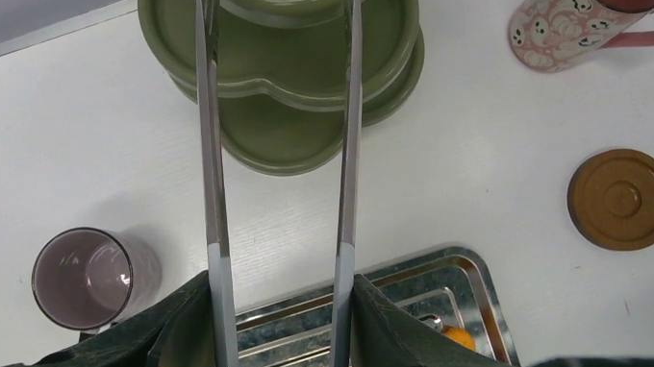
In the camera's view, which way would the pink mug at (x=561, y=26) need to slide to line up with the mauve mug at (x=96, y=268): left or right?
left

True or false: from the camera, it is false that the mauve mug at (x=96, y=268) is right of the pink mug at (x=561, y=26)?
true

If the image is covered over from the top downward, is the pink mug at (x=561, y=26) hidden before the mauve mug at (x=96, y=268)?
yes

